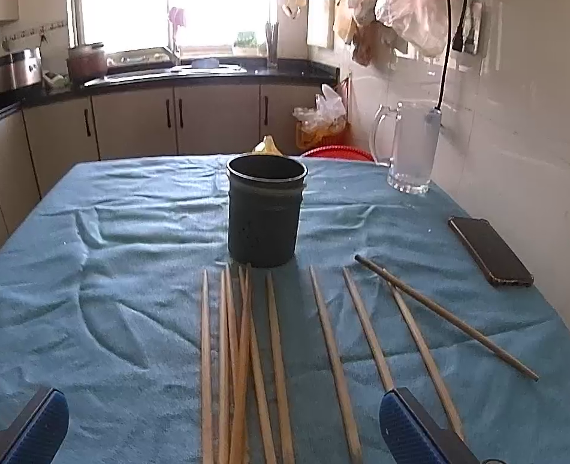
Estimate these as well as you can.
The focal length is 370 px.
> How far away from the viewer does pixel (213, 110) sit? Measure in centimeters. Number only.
152.1
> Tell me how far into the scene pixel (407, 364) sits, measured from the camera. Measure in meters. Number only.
0.288
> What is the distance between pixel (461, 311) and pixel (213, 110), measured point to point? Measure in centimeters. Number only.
140.2
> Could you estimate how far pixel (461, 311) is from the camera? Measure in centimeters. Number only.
35.7
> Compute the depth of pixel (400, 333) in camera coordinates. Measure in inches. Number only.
12.7
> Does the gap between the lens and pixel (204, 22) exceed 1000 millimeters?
Yes
